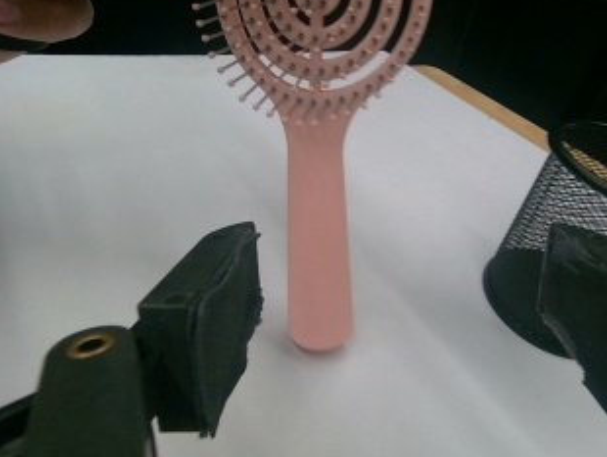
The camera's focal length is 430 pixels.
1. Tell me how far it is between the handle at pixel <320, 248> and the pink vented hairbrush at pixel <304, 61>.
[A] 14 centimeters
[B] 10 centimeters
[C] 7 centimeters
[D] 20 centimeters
C
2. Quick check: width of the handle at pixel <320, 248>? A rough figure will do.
2 centimeters.
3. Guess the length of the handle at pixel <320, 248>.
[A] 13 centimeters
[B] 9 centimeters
B
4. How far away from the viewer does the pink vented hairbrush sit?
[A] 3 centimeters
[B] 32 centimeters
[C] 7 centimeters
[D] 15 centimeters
D
